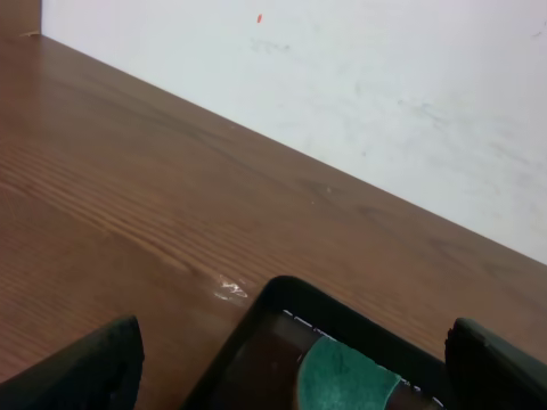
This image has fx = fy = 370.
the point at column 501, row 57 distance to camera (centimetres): 49
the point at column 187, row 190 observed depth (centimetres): 43
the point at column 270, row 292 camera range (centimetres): 31
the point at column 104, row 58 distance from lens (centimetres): 65
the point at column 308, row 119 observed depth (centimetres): 60
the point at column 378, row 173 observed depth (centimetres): 61
